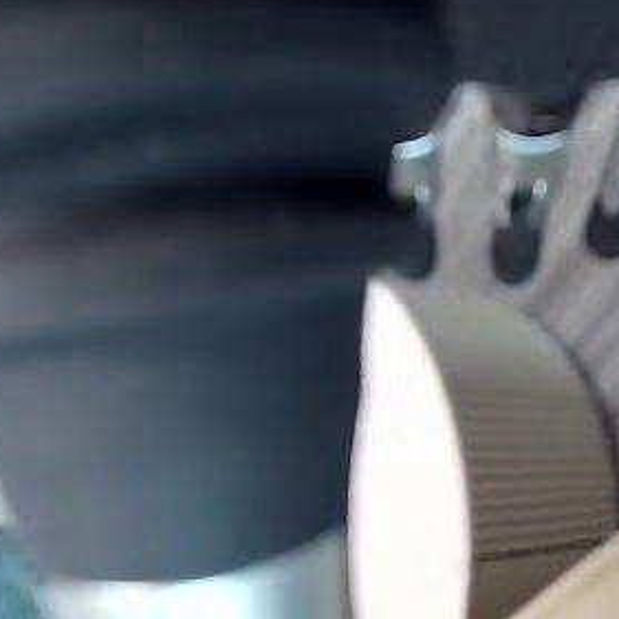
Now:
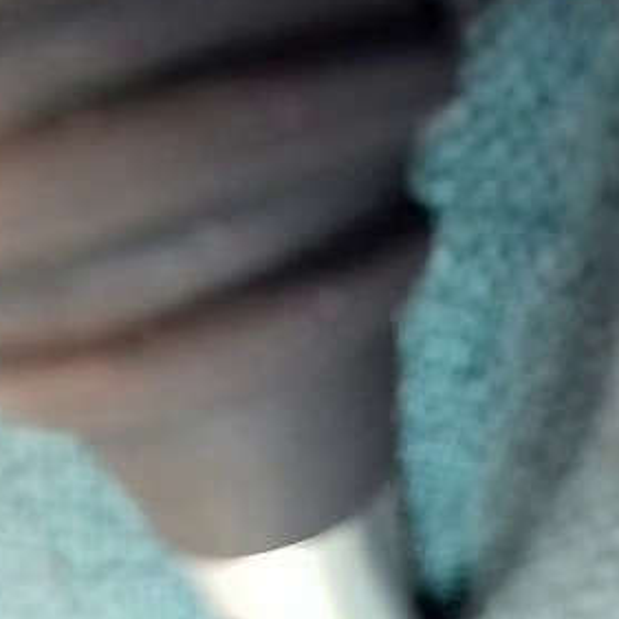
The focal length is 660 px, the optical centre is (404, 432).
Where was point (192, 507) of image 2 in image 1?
moved
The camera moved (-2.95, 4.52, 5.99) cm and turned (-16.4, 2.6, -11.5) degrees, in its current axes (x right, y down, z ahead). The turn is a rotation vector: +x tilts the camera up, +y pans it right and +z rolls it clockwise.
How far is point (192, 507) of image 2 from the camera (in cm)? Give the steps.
In image 1: it moved, so can't triangulate
Depth ≈ 6.0 cm
